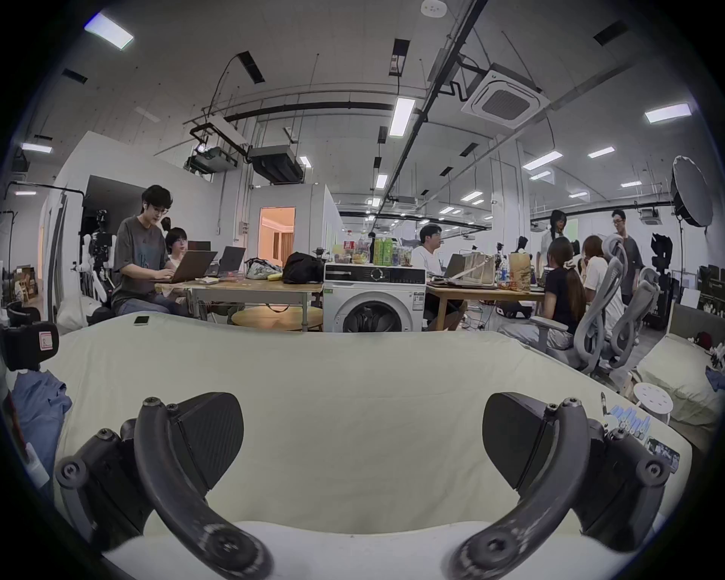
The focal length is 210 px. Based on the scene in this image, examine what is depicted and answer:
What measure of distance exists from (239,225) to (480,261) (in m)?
6.067

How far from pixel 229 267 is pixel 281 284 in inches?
21.84

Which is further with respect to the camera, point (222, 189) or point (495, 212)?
point (495, 212)

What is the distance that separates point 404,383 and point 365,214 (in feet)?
25.563

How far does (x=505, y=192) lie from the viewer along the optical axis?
198.69 inches

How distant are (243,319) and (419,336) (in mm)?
1192

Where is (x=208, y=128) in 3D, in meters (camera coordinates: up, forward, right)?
(3.798, 3.197, -3.607)

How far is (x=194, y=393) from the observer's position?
0.342m

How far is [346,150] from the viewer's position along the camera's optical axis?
6.494 m

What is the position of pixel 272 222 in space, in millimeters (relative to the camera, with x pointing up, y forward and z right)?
(2110, 6110, -2786)

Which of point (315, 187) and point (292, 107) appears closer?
point (292, 107)

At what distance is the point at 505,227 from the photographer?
518.7 centimetres

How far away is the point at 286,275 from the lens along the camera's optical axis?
1.118 meters

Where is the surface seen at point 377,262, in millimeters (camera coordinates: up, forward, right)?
(158, 1197, 85)

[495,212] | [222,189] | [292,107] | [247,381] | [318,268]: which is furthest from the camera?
[495,212]

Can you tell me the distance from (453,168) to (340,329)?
871.7cm

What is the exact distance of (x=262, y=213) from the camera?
575.1 centimetres

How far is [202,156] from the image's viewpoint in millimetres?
3584

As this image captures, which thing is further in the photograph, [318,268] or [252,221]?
[252,221]

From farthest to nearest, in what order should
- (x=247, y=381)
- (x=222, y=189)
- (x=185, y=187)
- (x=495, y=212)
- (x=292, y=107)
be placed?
(x=495, y=212), (x=222, y=189), (x=185, y=187), (x=292, y=107), (x=247, y=381)

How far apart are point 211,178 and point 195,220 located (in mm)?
1518

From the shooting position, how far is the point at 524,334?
1097mm

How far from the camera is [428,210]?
8.110 meters
